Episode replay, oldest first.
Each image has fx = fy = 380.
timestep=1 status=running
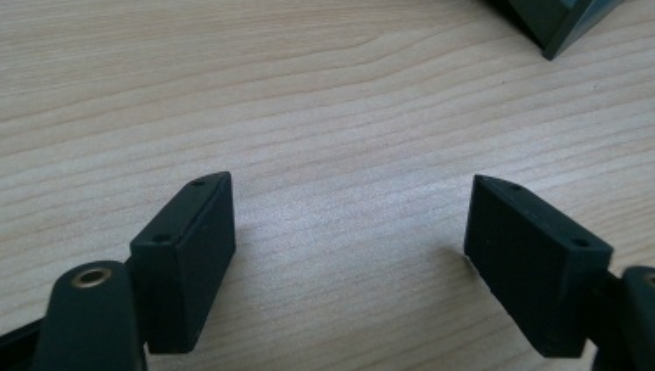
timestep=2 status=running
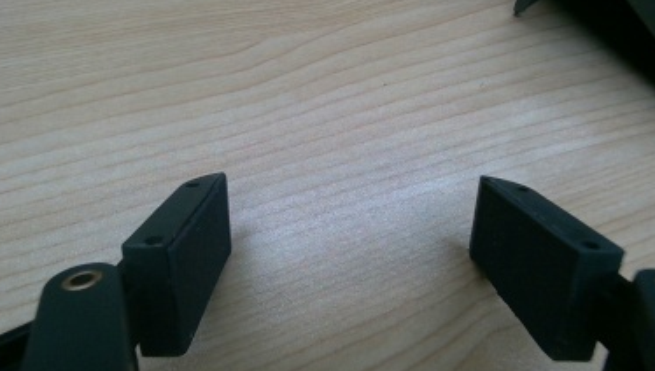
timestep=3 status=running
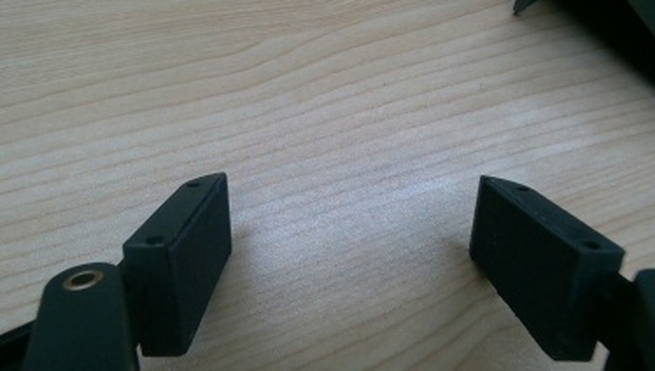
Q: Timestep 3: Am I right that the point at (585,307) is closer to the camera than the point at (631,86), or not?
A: yes
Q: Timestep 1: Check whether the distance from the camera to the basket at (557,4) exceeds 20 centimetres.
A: no
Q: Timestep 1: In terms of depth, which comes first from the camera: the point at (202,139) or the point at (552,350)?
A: the point at (552,350)
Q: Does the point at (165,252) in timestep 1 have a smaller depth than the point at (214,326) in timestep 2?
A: yes
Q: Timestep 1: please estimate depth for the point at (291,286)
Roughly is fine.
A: 11 centimetres
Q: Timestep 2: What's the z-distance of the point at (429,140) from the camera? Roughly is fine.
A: 13 centimetres
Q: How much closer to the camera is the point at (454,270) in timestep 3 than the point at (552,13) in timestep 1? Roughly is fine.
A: 4 centimetres
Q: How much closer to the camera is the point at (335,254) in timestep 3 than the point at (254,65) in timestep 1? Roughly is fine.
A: 3 centimetres
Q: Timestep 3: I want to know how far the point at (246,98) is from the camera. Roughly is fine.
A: 14 centimetres
